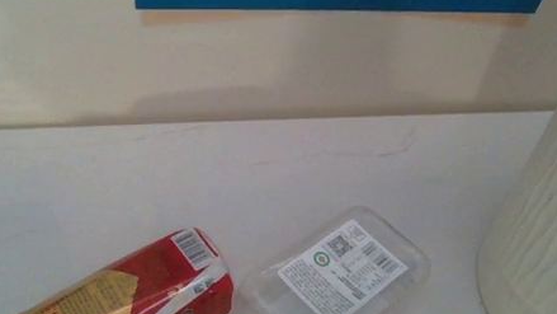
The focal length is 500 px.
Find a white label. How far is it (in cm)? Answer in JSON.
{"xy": [348, 268], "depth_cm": 37.6}
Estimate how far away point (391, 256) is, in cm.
38.6
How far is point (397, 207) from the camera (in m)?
0.49
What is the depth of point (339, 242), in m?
0.39
